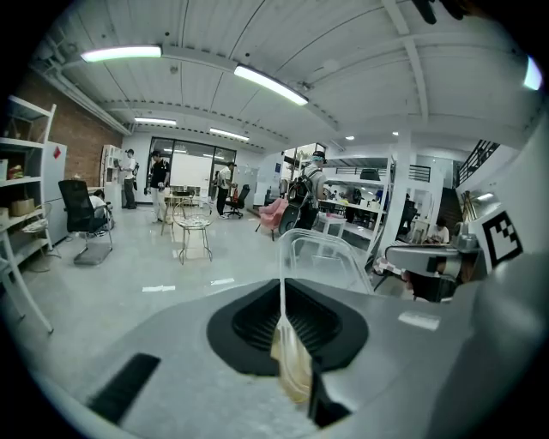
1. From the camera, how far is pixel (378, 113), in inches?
I'd estimate 69.6 in.
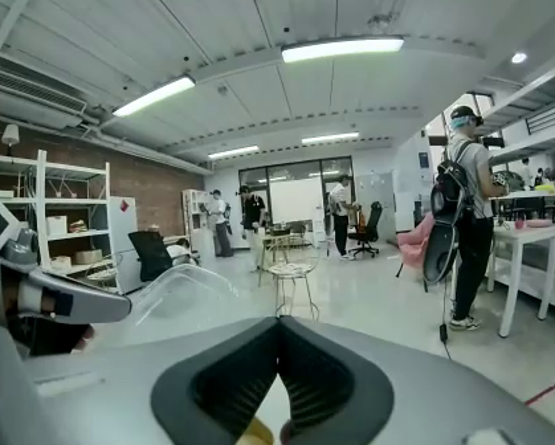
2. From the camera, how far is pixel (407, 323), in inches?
I'd estimate 56.9 in.
